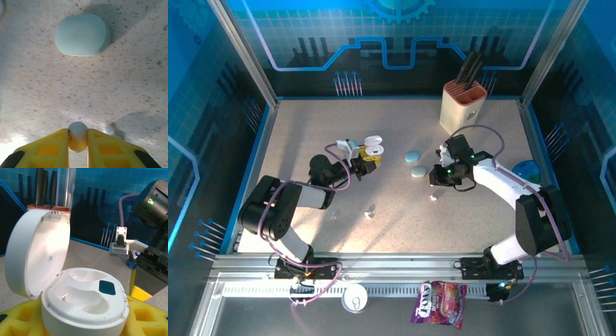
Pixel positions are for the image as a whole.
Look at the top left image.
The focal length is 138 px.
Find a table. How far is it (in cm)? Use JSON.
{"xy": [139, 87], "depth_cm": 14.0}
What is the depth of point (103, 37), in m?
0.126
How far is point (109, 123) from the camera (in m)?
0.161
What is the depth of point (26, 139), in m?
0.240
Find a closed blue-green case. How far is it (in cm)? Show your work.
Position in the image: (82, 35)
Opposite edges: (83, 14), (83, 56)
Span in the image = 56 - 14 = 42 px
Actual span ≈ 4.0 cm
Depth = focal length · actual span / span in the image = 138 · 4.0 / 42 = 13.1 cm
